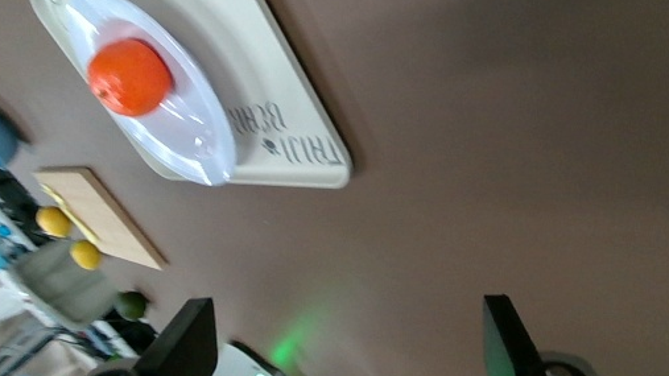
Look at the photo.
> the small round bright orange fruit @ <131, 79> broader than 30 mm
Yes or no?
yes
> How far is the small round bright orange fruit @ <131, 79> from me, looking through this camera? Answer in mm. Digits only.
477
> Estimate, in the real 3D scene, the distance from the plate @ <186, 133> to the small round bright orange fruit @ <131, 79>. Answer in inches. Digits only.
3.9
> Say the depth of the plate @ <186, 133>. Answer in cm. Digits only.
55.7
